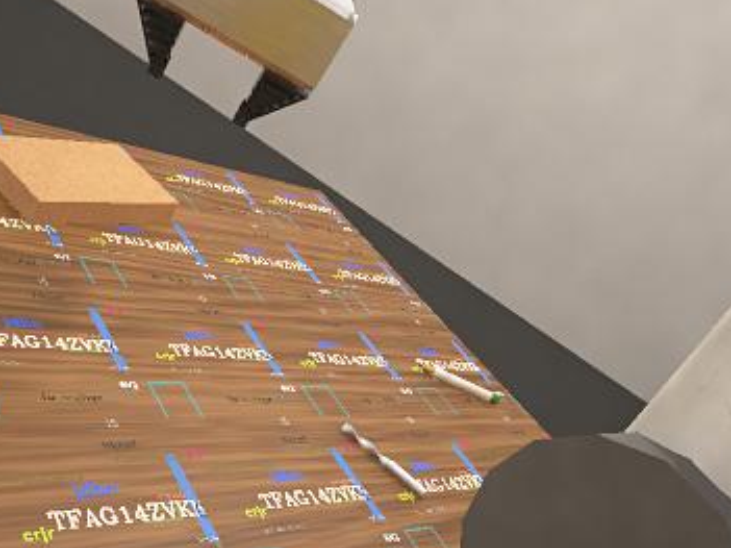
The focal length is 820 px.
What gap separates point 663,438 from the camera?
0.31 metres

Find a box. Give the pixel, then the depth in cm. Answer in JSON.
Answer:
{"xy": [71, 182], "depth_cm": 71.9}

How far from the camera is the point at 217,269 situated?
79.0 centimetres

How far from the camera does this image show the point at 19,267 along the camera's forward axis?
0.61 meters

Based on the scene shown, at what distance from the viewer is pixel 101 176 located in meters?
0.76

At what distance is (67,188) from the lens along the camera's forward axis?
70.5 cm

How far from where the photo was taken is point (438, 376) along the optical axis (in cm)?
84.9
